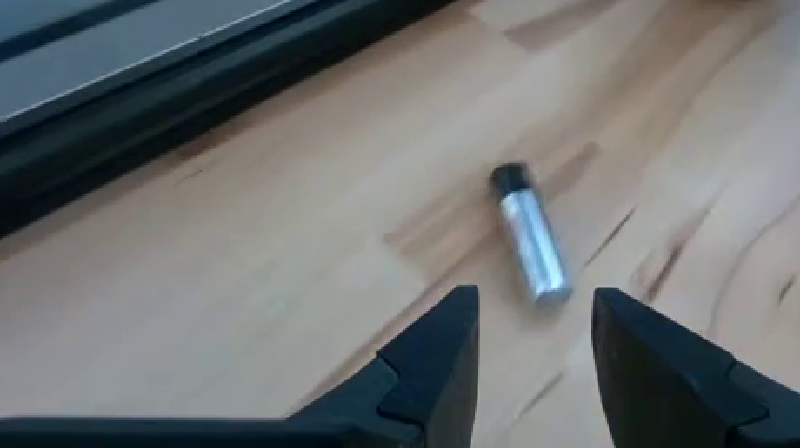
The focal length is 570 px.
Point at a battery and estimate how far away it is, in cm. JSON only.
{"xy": [524, 238], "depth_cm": 17.2}
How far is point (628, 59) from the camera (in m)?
0.255
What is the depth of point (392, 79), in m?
0.221
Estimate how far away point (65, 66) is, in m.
1.311
